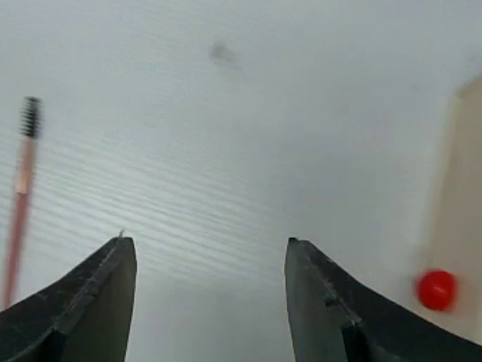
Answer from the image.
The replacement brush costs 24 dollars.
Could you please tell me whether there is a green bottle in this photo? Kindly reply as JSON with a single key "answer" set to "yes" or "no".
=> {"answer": "no"}
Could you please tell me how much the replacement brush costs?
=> The replacement brush costs 24 dollars.
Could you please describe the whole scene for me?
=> Two black gripper fingers reach in from the bottom of the view over a pale, mostly empty surface. A slender reddish object with a dark end lies on the left, and a small round red object sits at the lower right, by a beige item that is partly out of view. The picture is somewhat blurry.
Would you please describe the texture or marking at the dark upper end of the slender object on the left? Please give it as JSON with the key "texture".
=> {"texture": "ridged, with dark bands"}
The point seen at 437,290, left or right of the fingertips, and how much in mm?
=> right: 101
